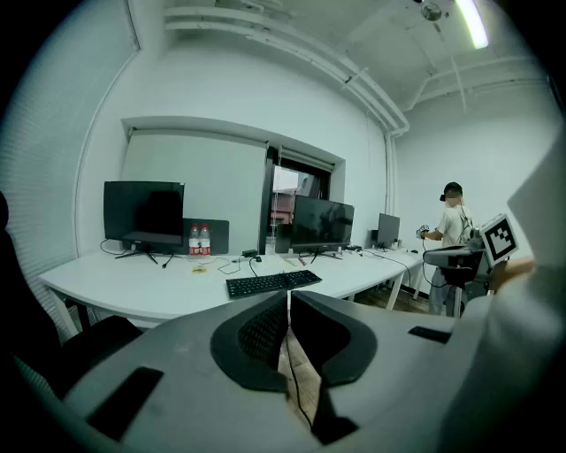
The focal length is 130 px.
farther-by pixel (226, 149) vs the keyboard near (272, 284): 43.3 cm.
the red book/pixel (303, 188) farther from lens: Not in frame.
